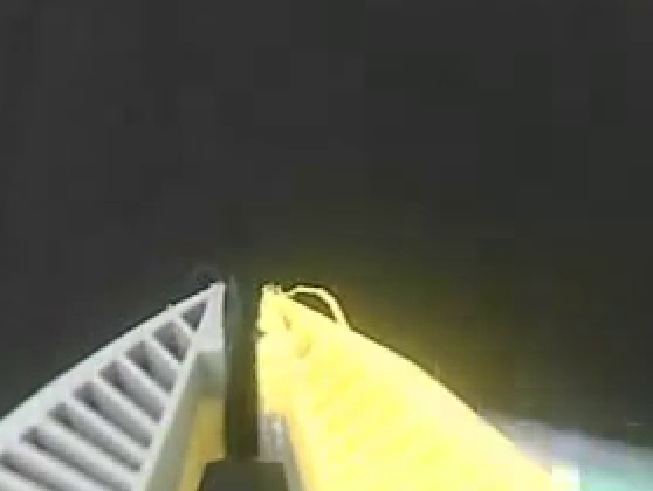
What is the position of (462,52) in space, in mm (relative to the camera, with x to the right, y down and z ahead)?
(51, -72, 392)

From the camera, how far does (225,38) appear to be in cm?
38.7

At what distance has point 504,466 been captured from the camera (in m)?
0.097

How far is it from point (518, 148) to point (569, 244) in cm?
3.9

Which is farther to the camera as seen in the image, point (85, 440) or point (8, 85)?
point (8, 85)

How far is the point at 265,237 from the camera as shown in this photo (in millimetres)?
357

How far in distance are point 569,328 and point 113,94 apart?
0.176 metres

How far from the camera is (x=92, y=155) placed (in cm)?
36.5

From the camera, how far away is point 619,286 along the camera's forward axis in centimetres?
35.8

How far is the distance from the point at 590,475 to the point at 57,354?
6.49 inches

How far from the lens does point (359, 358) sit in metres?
0.114

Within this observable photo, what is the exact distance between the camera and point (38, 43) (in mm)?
381

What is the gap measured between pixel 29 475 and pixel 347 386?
3.2cm

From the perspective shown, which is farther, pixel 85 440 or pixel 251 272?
pixel 251 272

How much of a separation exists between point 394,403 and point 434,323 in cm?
24.3

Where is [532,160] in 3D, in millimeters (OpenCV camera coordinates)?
(73, -30, 375)

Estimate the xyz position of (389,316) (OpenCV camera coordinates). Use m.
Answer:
(0.020, 0.023, 0.349)

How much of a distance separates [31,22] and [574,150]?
203 mm

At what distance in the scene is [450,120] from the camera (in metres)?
0.379

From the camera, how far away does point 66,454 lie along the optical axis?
0.329 feet
